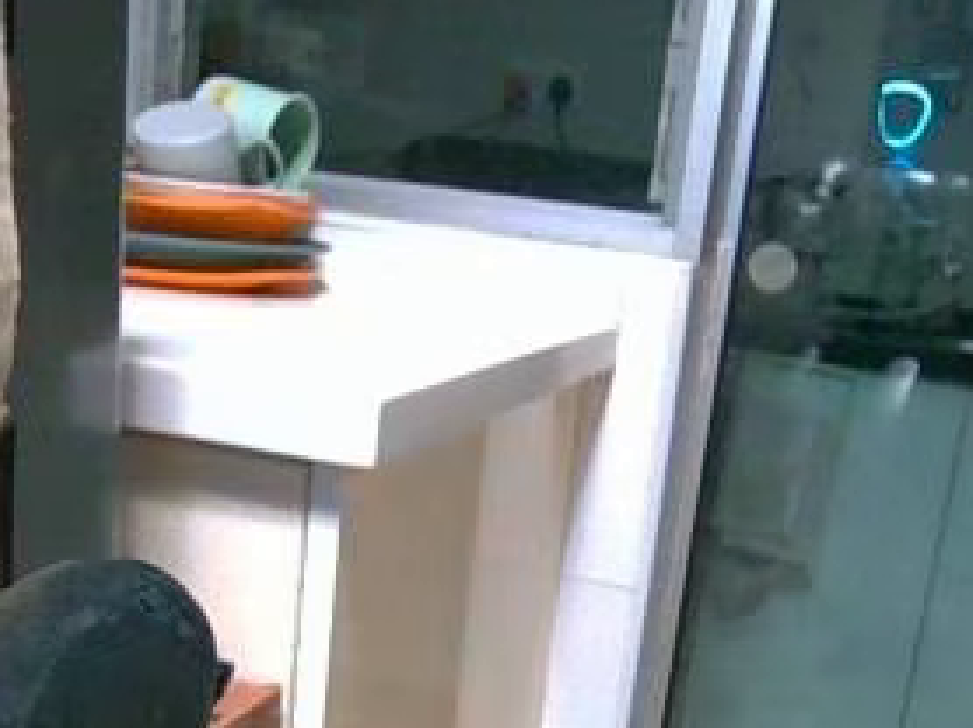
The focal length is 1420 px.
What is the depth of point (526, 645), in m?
1.077
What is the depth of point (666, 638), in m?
1.222
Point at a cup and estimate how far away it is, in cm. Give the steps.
Position in the image: (278, 124)
Edge pixels: (246, 168), (265, 87)
Span in pixels = sqrt((265 - 246)**2 + (168 - 87)**2) = 83 px
Physical span ~ 6.0 cm
Depth = focal length * physical span / span in pixels = 1420 * 6.0 / 83 = 102.7 cm
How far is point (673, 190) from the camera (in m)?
1.098
